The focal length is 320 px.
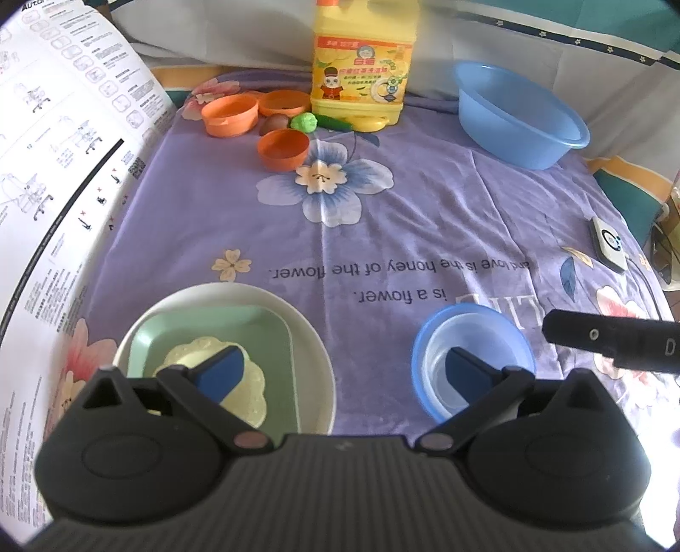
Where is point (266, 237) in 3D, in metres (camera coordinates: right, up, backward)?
(-0.080, 0.037, -0.322)

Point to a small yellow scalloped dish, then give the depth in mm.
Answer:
(251, 395), 214 mm

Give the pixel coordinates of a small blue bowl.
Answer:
[425, 340]

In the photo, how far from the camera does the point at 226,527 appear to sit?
35 millimetres

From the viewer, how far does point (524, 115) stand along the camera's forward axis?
0.530 meters

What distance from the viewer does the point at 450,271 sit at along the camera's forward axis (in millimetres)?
308

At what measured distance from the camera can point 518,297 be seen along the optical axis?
0.986 ft

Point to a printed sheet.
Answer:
[55, 170]

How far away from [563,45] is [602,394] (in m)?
0.704

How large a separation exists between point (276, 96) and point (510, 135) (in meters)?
0.397

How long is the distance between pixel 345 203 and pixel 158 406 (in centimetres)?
31.1

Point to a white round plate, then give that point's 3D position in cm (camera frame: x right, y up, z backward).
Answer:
(315, 340), at (-2.1, -5.1, -23.6)

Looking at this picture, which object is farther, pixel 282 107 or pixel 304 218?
pixel 282 107

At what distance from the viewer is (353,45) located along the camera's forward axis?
36.5 centimetres

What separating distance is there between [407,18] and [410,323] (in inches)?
16.41

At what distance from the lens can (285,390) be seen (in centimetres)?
21.6

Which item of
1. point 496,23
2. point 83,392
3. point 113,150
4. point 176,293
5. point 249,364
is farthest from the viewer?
point 496,23

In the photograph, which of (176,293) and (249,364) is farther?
(176,293)

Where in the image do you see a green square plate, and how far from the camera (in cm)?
[272, 336], 24.1 cm

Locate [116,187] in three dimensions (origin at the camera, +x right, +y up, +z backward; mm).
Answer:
(-334, 127, -366)

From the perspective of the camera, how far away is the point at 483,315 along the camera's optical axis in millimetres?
236

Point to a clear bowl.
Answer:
(472, 340)

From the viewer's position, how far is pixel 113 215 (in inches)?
13.89
